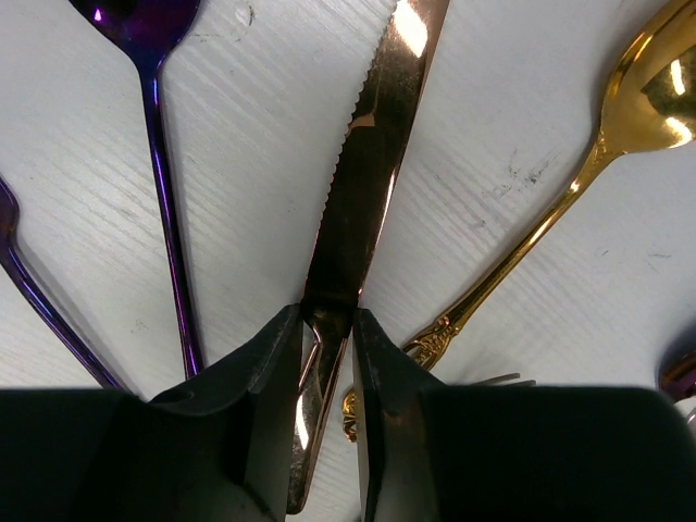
Suppose the picture is shown in a mirror. Does the purple spoon located at (x=146, y=27) then appear on the right?
Answer: yes
From the camera's view, which side of the purple spoon located at (x=146, y=27) faces away from the gold spoon located at (x=648, y=108), left or right, so a sideways reach there won't hit the gold spoon located at (x=648, y=108)?
Answer: left
Nudging the gold spoon located at (x=648, y=108) sideways with fingers on its left side in the camera's view: toward the gripper or away from the gripper?
Answer: away from the gripper
